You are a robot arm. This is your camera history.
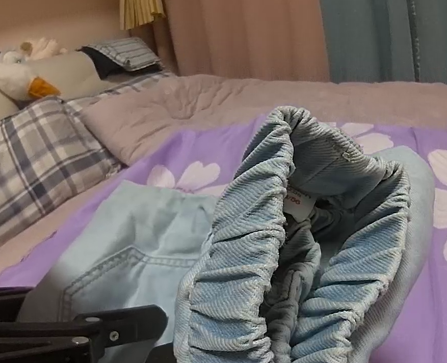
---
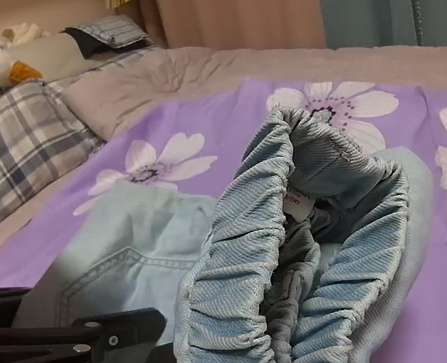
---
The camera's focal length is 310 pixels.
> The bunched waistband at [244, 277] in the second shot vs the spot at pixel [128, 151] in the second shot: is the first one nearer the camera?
yes
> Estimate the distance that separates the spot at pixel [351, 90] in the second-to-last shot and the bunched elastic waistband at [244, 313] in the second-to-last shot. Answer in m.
1.029
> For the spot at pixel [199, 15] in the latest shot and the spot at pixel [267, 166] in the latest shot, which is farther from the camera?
spot at pixel [199, 15] in the latest shot
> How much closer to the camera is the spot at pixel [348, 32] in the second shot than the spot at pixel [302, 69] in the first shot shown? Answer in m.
0.198
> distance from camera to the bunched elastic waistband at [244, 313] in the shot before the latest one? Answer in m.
0.069
